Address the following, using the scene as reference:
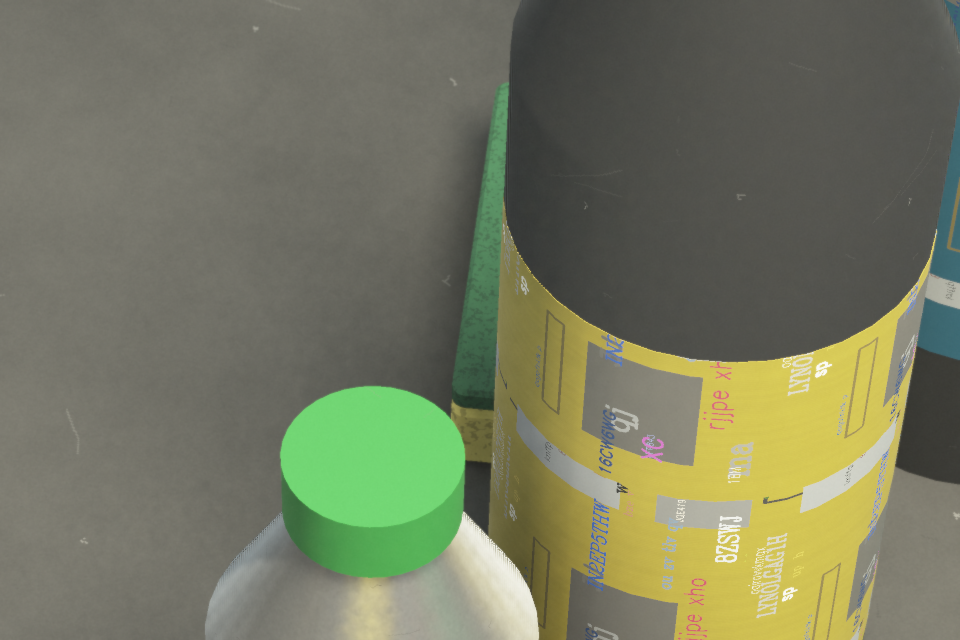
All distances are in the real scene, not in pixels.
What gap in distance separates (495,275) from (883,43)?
0.739ft

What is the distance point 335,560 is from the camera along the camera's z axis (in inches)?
21.78

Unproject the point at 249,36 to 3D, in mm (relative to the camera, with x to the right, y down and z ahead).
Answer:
(-57, -70, 845)

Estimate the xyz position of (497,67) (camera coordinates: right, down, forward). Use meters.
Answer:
(0.004, -0.062, 0.840)

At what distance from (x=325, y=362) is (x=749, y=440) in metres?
0.201

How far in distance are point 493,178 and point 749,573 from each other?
0.186 meters

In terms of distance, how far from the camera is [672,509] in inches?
23.78

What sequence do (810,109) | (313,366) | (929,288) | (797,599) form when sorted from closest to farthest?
(810,109) < (797,599) < (929,288) < (313,366)

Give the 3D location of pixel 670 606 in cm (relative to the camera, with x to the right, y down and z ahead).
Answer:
(3.5, 5.2, 62.4)

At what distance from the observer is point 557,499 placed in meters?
0.618

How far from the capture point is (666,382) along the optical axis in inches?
22.84

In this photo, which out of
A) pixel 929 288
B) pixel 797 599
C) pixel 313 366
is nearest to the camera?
pixel 797 599

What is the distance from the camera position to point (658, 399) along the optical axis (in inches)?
22.99

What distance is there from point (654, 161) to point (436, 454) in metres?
0.059

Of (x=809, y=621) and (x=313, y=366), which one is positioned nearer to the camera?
(x=809, y=621)

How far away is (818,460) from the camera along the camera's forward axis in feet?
1.969

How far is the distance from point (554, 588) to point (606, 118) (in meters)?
0.120

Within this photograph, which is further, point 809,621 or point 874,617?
point 874,617

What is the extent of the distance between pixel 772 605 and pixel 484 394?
0.126 meters

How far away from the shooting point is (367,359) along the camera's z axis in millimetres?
774

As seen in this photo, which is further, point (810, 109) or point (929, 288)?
point (929, 288)

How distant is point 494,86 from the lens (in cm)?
83.6

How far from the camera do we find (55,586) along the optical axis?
72.8cm
